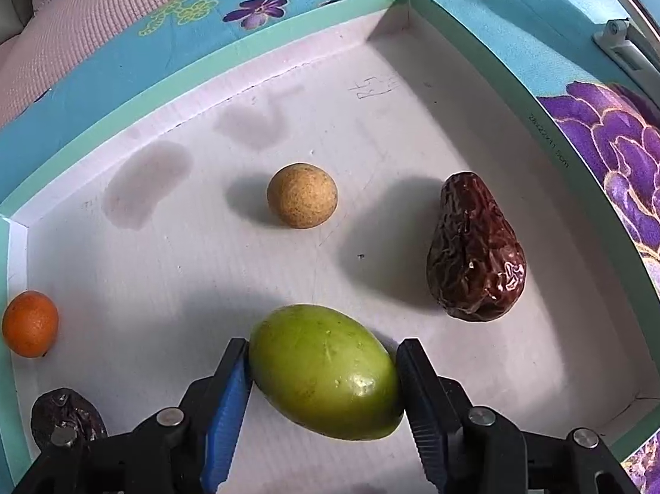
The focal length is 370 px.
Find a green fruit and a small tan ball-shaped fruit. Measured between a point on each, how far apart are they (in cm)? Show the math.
Green fruit: pixel (317, 364), depth ≈ 9.5 cm
Small tan ball-shaped fruit: pixel (301, 192), depth ≈ 13.0 cm
Offset in the image plane ≈ 5.2 cm
Depth offset = 13.0 - 9.5 = 3.5 cm
Total distance = √(offset in the image plane² + depth offset²) = √(5.2² + 3.5²) = 6.3 cm
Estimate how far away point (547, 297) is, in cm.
12.1
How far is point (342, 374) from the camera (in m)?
0.10
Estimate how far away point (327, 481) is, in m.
0.12
